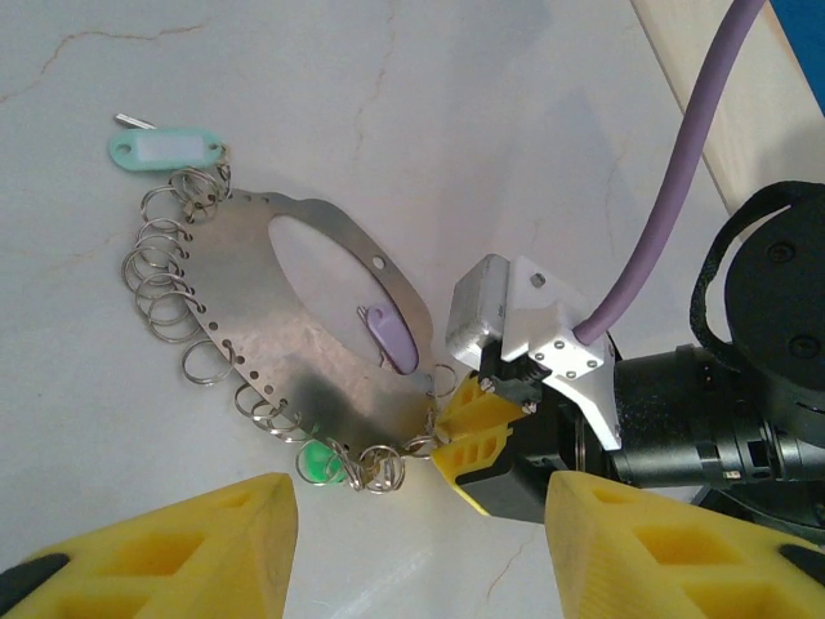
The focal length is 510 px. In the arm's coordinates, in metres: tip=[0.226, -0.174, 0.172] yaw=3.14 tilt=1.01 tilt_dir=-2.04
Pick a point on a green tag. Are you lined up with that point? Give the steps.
Green tag: at (316, 462)
Going straight down, the gripper lands at: (204, 513)
Error right in the picture ≈ 0.048 m
Error up in the picture ≈ 0.023 m
Picture right, in the arm's axes = (cos(yaw), sin(yaw)) = (cos(3.14), sin(3.14)) = (-1.000, 0.002)
Picture up, in the arm's axes = (-sin(yaw), cos(yaw)) = (-0.002, -1.000)
Move = error right * picture right + error up * picture up = 0.048 * (-1.000, 0.002) + 0.023 * (-0.002, -1.000) = (-0.048, -0.023) m
New position = tip + move = (0.226, -0.174) + (-0.048, -0.023) = (0.178, -0.197) m
Length of the move = sqrt((-0.048)^2 + (-0.023)^2) = 0.053 m
Lined up (within 0.02 m)? 0.053 >= 0.02, so no
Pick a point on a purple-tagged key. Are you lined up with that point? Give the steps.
Purple-tagged key: at (389, 338)
Going straight down, the gripper lands at: (204, 513)
Error right in the picture ≈ 0.088 m
Error up in the picture ≈ 0.095 m
Picture right, in the arm's axes = (cos(yaw), sin(yaw)) = (cos(3.14), sin(3.14)) = (-1.000, 0.002)
Picture up, in the arm's axes = (-sin(yaw), cos(yaw)) = (-0.002, -1.000)
Move = error right * picture right + error up * picture up = 0.088 * (-1.000, 0.002) + 0.095 * (-0.002, -1.000) = (-0.088, -0.095) m
New position = tip + move = (0.226, -0.174) + (-0.088, -0.095) = (0.138, -0.269) m
Length of the move = sqrt((-0.088)^2 + (-0.095)^2) = 0.129 m
Lined up (within 0.02 m)? 0.129 >= 0.02, so no
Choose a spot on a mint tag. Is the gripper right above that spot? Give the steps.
Mint tag: at (160, 146)
Going straight down, the gripper lands at: (204, 513)
Error right in the picture ≈ -0.048 m
Error up in the picture ≈ 0.165 m
Picture right, in the arm's axes = (cos(yaw), sin(yaw)) = (cos(3.14), sin(3.14)) = (-1.000, 0.002)
Picture up, in the arm's axes = (-sin(yaw), cos(yaw)) = (-0.002, -1.000)
Move = error right * picture right + error up * picture up = -0.048 * (-1.000, 0.002) + 0.165 * (-0.002, -1.000) = (0.048, -0.165) m
New position = tip + move = (0.226, -0.174) + (0.048, -0.165) = (0.274, -0.339) m
Length of the move = sqrt(0.048^2 + (-0.165)^2) = 0.172 m
Lined up (within 0.02 m)? 0.172 >= 0.02, so no
